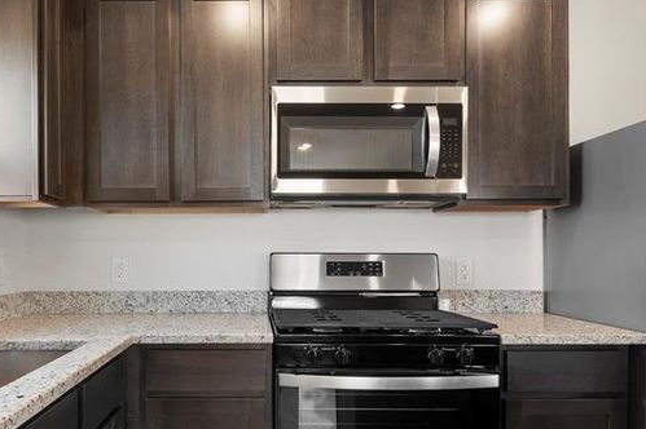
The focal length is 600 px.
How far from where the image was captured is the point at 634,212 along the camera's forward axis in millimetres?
2330

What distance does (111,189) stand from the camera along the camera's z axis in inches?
95.9

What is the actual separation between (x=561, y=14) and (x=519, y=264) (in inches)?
43.5

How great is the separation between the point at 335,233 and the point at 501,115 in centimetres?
87

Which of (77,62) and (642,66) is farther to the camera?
(642,66)

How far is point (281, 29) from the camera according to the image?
250 cm

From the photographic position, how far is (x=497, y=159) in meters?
2.63

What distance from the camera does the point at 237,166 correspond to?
2.50m

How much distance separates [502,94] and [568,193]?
1.64 feet

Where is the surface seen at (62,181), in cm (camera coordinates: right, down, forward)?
(-106, -14, 236)

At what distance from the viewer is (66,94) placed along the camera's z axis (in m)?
2.40

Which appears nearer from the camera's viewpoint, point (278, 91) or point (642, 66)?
point (278, 91)

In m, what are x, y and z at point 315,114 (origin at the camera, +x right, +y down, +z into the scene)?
(-0.04, -0.40, 2.48)

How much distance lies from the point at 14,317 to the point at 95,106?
3.25ft

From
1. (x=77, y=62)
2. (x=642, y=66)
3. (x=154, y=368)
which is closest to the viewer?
(x=154, y=368)

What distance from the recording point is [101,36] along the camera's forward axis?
247cm

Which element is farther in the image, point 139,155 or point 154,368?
point 139,155

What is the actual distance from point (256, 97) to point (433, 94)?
2.34 feet

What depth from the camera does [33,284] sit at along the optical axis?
2696 millimetres

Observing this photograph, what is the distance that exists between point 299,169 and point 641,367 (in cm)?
145

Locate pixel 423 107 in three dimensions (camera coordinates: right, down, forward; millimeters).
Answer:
(395, -424, 2523)

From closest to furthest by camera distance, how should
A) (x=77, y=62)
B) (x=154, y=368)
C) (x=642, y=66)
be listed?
(x=154, y=368) → (x=77, y=62) → (x=642, y=66)

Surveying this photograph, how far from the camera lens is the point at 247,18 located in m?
2.54
